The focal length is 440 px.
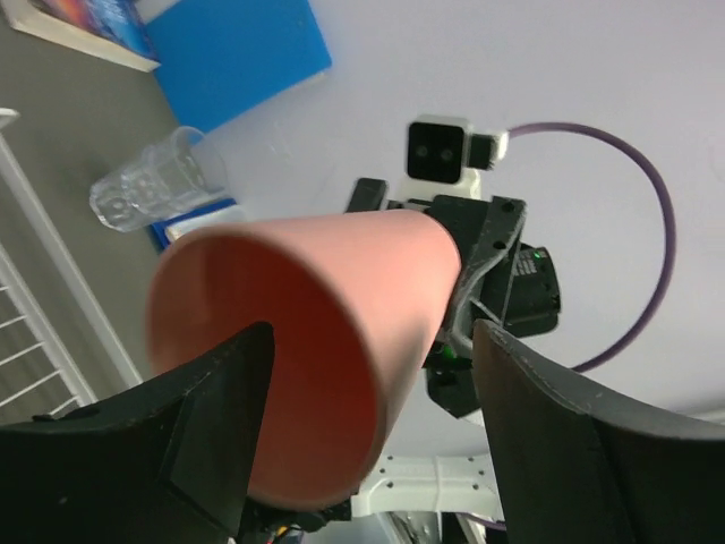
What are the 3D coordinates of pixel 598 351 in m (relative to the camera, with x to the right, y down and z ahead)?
(0.399, 0.137, 0.760)

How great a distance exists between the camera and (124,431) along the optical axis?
6.1cm

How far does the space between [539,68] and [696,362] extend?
54.6 cm

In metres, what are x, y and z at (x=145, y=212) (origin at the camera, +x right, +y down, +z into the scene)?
(-0.255, -0.069, 0.503)

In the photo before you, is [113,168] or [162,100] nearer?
[113,168]

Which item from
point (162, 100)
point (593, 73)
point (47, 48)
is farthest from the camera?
point (162, 100)

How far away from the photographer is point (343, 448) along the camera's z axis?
0.451 feet

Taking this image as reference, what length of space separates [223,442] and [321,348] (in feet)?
0.248

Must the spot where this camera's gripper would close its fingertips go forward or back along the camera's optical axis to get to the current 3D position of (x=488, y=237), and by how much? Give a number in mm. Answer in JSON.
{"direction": "forward", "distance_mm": 103}

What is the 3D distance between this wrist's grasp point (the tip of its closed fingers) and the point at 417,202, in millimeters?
180

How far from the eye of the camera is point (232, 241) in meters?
0.128

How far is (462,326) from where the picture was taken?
215mm

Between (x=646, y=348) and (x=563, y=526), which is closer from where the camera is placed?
(x=563, y=526)

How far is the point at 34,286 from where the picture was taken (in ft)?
1.350

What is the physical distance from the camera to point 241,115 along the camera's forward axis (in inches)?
29.55

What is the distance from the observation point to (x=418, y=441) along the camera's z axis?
89.1 cm

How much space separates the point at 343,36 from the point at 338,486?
70.3 cm

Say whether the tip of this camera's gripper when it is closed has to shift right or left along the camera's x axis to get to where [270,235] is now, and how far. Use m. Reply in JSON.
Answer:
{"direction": "left", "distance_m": 0.026}

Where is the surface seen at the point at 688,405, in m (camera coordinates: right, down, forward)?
(0.553, 0.229, 0.757)

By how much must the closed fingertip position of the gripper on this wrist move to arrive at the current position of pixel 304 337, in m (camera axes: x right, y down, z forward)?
(-0.026, 0.006, 0.021)

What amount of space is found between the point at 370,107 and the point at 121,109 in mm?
361

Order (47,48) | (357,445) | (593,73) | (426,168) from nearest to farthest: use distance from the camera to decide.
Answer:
(357,445) → (426,168) → (47,48) → (593,73)

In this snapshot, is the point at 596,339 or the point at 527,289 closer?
the point at 527,289

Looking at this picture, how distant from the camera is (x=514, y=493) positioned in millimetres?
100

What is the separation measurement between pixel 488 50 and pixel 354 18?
21.0 cm

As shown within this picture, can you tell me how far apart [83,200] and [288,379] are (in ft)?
1.503

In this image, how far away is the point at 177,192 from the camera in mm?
493
